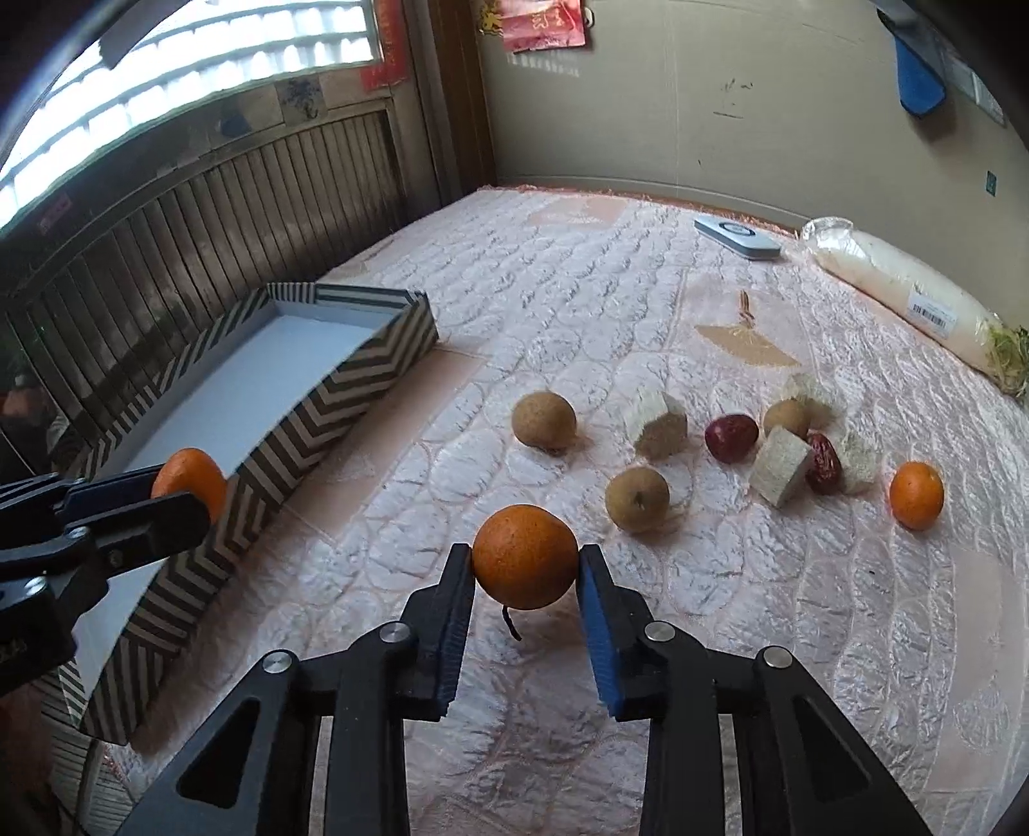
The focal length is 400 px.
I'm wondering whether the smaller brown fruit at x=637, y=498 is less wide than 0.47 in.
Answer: No
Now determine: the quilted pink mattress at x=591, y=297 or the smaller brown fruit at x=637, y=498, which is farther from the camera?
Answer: The quilted pink mattress is the more distant one.
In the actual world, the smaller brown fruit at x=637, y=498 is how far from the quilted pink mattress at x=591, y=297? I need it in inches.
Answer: approx 7 in
